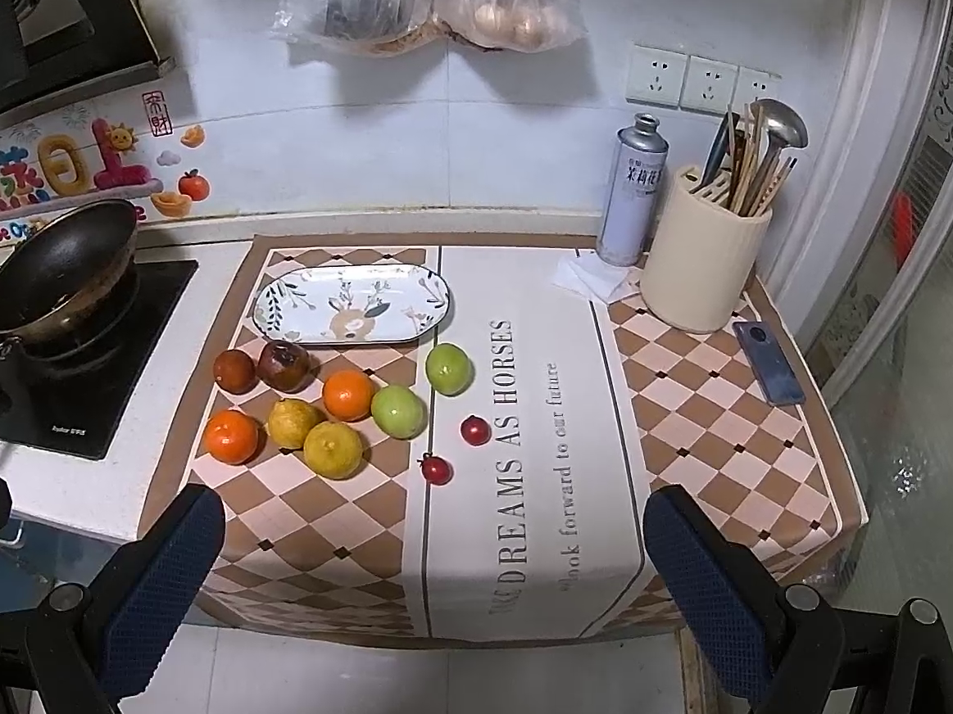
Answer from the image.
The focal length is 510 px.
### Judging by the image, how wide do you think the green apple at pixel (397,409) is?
0.065 m

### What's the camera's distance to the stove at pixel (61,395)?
0.615 m

